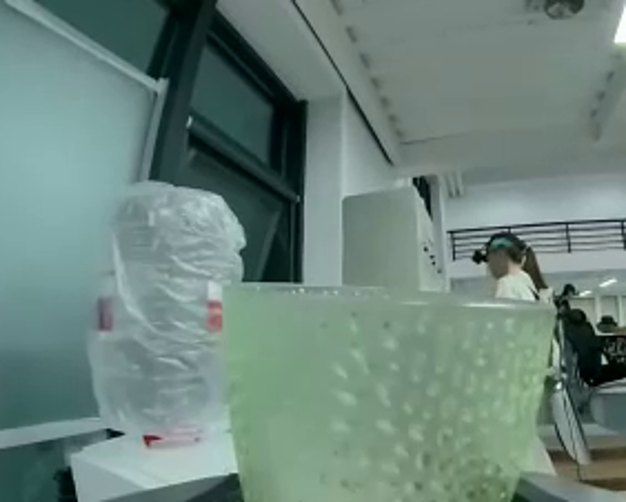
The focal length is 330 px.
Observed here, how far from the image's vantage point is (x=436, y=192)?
6.105m

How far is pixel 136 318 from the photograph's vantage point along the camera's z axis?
519 millimetres

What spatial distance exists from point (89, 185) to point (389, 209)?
4.447ft

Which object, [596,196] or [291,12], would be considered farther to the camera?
[596,196]

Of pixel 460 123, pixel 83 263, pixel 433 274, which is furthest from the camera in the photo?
pixel 460 123

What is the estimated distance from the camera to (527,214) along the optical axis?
19.708ft

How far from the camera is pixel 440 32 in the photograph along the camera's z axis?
190.6 centimetres

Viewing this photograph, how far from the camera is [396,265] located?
66.34 inches

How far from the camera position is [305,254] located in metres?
1.933

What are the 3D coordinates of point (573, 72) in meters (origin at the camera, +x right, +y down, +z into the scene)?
(1.816, -1.395, 1.912)

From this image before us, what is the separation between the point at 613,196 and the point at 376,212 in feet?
21.911

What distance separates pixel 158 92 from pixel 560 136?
3097 mm

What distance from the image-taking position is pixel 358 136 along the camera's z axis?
234.0cm

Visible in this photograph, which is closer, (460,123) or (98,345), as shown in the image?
(98,345)

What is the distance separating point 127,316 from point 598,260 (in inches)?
303.56

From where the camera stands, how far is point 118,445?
0.532 meters

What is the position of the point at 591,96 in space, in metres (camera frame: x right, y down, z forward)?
(2.150, -1.346, 2.079)

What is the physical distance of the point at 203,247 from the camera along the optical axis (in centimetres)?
59.9

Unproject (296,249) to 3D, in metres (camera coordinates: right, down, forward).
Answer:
(-0.096, -0.007, 1.933)

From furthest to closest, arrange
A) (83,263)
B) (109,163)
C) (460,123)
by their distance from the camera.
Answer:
(460,123), (109,163), (83,263)

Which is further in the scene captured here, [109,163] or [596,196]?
[596,196]

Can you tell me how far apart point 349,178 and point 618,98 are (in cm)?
207.6

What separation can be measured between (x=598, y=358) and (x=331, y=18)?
333.3 cm
